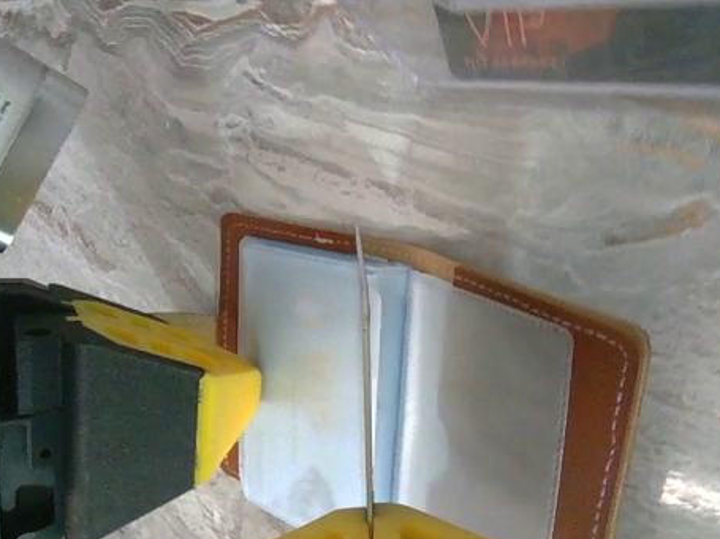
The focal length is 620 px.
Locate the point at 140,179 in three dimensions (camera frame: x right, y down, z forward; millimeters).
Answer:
(-89, -36, 254)

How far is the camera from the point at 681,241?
0.456ft

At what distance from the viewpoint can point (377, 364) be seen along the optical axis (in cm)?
17.3

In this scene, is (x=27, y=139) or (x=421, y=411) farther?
(x=421, y=411)

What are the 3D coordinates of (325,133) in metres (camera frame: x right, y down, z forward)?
(-0.011, -0.042, 0.195)

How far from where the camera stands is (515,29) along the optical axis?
0.506ft

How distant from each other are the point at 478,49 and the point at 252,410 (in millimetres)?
128

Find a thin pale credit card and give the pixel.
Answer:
(363, 383)

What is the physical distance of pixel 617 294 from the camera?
149mm

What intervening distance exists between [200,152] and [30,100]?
3.79 inches

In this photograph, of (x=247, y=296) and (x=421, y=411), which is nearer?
(x=421, y=411)

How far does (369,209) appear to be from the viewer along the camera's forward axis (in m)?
0.19

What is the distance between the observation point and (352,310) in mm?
178

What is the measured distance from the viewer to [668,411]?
0.476 feet

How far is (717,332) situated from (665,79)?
0.188 feet

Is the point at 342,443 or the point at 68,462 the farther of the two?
the point at 342,443

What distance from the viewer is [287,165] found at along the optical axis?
206 mm
